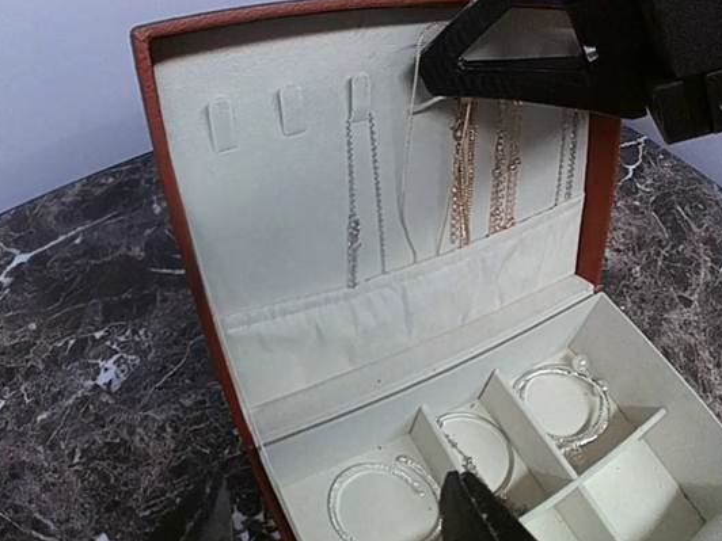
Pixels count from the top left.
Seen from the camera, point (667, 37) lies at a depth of 87 millimeters.
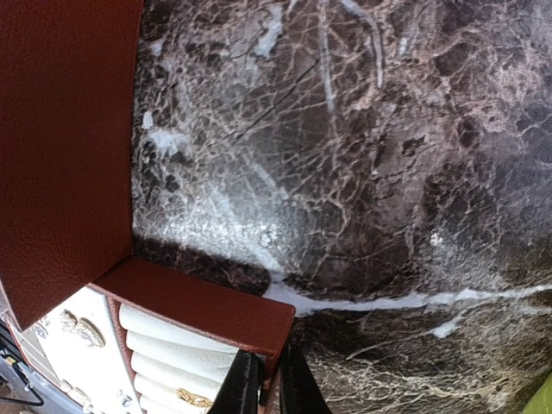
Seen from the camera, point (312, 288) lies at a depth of 93 millimeters.
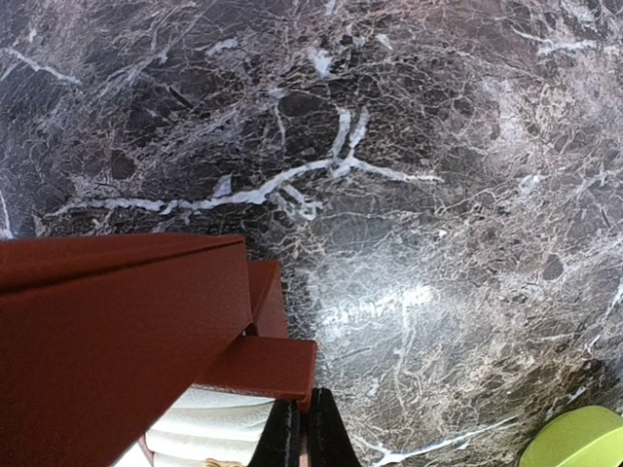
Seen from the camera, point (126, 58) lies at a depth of 140 millimeters.
